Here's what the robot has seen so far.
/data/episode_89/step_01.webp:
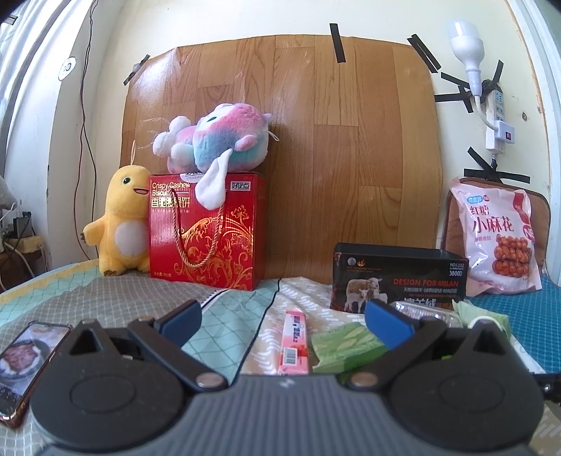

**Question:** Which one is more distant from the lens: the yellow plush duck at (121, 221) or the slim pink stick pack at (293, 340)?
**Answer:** the yellow plush duck

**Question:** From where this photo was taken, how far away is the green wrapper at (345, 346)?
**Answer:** 19.9 cm

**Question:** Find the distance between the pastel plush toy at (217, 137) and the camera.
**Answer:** 35.9 cm

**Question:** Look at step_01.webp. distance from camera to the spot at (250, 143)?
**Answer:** 36.6 cm

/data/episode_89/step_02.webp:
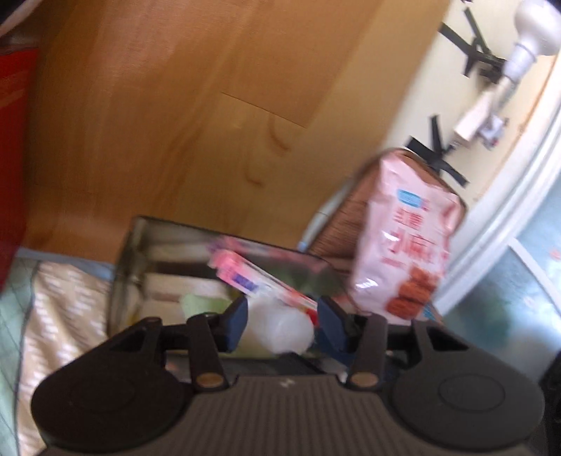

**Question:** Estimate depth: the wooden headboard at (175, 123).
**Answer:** 19.2 cm

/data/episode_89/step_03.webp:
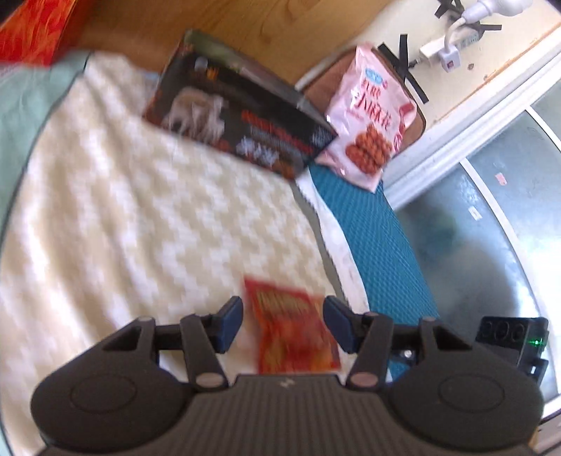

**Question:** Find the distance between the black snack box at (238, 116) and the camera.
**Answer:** 22.0 cm

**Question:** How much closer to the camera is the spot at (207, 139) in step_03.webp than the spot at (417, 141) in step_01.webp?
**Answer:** 20.9 cm

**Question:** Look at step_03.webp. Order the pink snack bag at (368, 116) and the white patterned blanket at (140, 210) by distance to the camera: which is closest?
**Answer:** the white patterned blanket

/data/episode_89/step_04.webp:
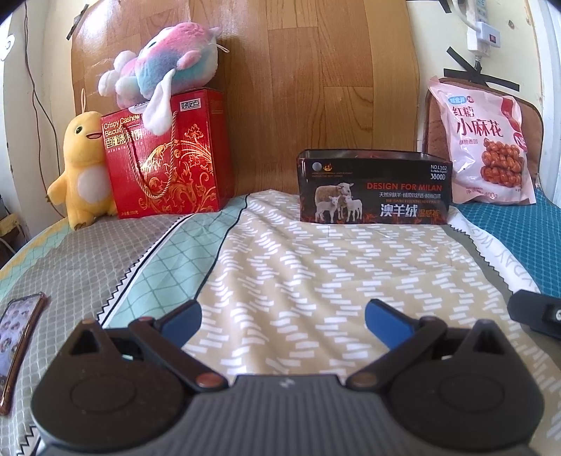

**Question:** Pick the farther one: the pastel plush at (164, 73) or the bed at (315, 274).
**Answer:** the pastel plush

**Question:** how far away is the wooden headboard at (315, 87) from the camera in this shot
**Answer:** 38.7 cm

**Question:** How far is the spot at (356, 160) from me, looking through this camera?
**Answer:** 28.3 cm

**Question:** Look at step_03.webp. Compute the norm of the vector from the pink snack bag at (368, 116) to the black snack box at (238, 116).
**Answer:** 25.2 cm

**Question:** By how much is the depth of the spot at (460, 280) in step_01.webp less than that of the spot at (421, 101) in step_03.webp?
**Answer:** 19.2 cm

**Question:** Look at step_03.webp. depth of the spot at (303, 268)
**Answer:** 23.0 cm

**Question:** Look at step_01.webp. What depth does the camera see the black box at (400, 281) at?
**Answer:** 32.1 cm

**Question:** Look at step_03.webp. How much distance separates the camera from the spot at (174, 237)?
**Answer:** 15.6 cm

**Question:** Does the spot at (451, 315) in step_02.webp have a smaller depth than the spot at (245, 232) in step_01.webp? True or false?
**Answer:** false

